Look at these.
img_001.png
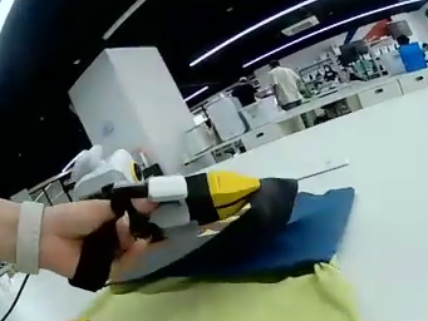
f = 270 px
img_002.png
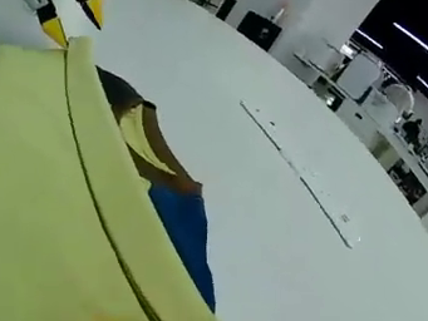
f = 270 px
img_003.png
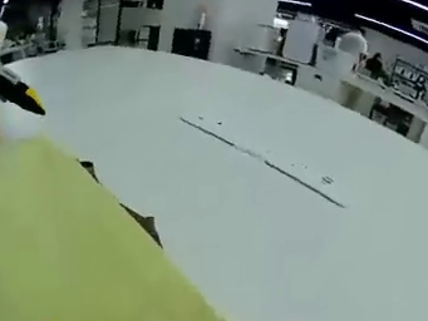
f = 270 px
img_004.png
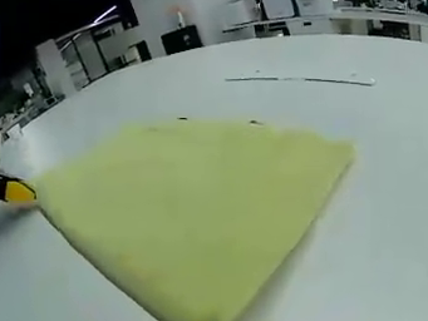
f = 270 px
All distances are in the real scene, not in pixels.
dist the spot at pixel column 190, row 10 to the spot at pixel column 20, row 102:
4.66 meters
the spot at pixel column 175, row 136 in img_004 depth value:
0.33 meters
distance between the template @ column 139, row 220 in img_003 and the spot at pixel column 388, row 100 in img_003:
2.25 meters
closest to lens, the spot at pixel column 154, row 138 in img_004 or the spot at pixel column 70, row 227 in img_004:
the spot at pixel column 70, row 227 in img_004
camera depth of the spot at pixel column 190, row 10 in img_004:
2.52 meters
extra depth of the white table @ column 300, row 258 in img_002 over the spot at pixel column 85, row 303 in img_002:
0.12 meters
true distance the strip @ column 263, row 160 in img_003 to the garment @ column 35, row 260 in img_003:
0.28 meters
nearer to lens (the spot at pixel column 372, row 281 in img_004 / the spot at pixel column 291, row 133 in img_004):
the spot at pixel column 372, row 281 in img_004
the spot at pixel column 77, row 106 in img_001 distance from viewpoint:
3.25 meters
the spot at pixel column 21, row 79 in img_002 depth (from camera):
0.22 meters
